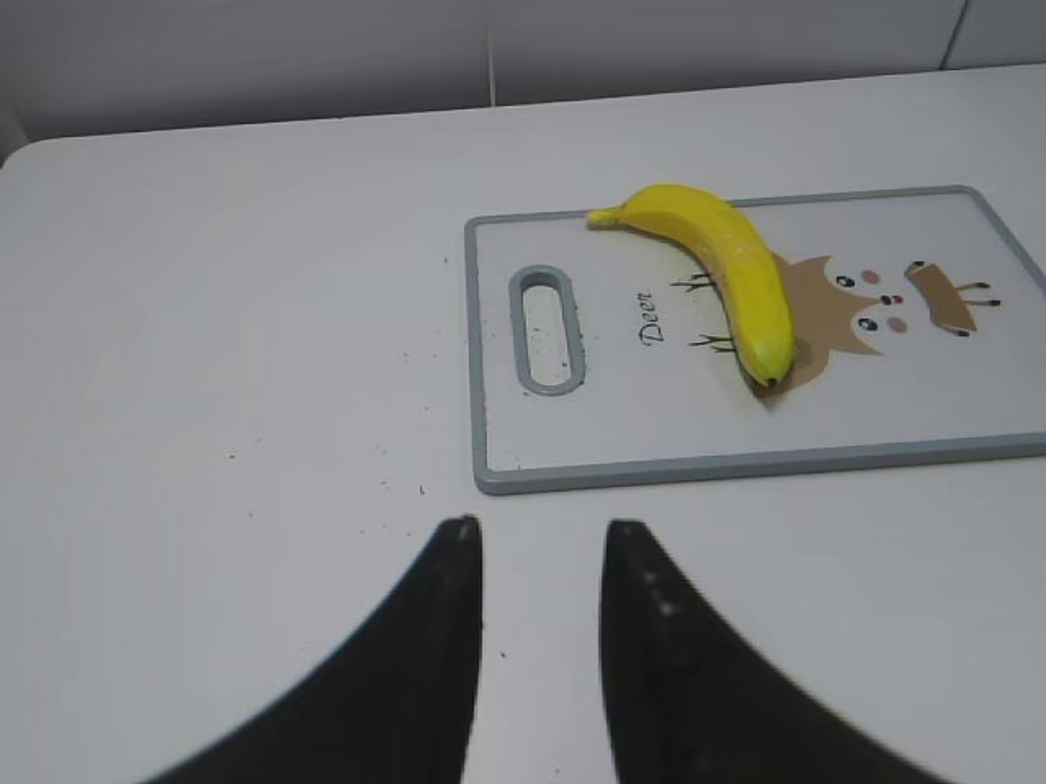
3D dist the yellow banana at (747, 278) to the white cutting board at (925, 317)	0.115 m.
